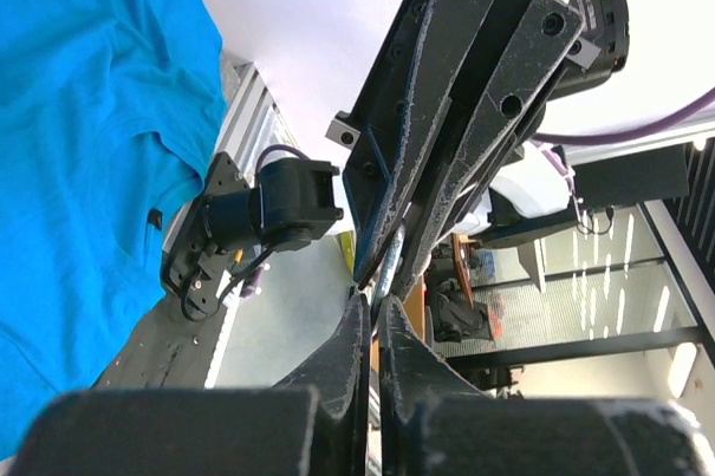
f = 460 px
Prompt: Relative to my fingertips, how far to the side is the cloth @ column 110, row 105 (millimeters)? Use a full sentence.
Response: Laterally, the cloth @ column 110, row 105 lies away from the gripper tips by 230mm to the left.

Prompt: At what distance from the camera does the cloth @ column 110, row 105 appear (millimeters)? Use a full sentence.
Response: The picture puts the cloth @ column 110, row 105 at a depth of 393mm.

